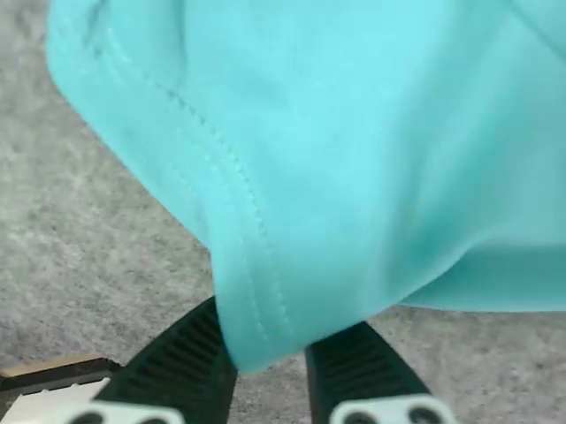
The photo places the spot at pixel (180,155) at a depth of 9.9 centimetres.
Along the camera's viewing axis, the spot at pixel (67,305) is 14.3 centimetres out.
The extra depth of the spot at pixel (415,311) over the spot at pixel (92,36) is 4.0 centimetres.
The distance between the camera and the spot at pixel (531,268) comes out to 10.3 centimetres.
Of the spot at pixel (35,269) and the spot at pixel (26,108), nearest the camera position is the spot at pixel (26,108).
